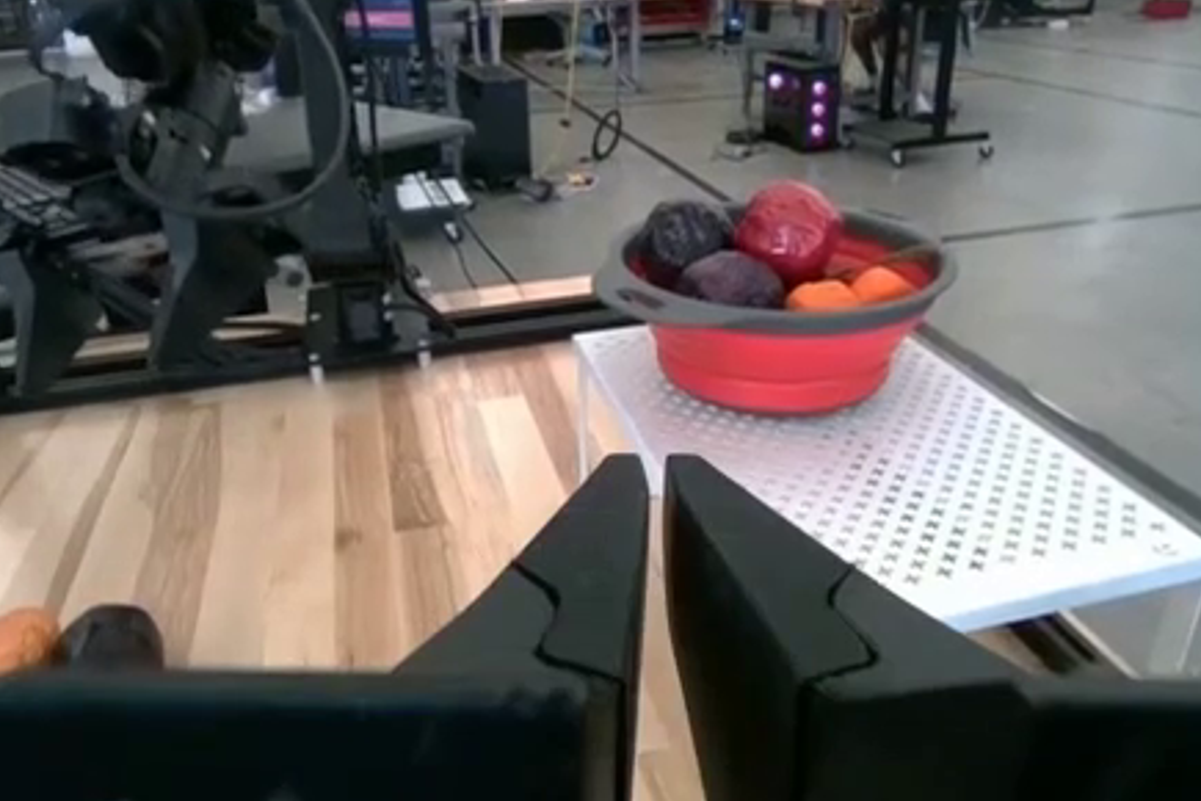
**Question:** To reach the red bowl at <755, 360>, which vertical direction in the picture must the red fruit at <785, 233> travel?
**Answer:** down

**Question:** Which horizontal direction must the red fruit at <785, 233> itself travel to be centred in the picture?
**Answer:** left

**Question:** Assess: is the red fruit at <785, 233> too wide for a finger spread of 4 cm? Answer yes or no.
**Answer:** yes

